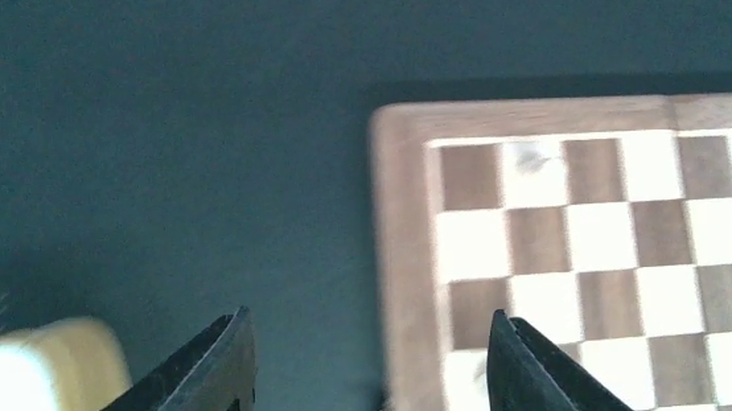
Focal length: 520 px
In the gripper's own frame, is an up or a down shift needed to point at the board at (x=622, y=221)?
Down.

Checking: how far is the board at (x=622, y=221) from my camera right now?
23.9 cm.

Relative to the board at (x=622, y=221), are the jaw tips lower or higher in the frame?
Lower.

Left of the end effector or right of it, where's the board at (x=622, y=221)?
Right.

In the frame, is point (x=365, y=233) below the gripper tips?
No.

